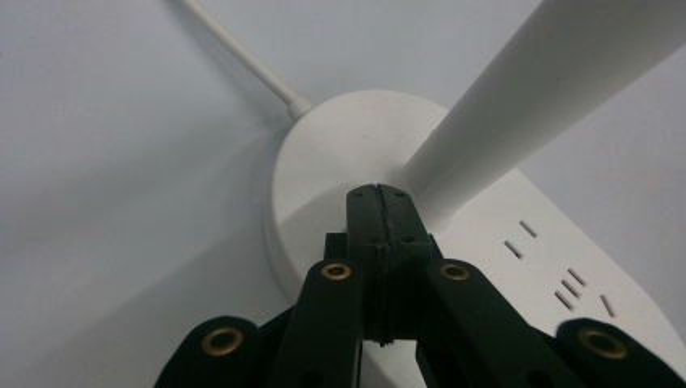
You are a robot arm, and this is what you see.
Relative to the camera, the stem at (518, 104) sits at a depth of 0.07 metres.
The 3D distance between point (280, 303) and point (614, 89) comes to 0.11 metres.
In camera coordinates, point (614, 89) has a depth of 0.07 metres.
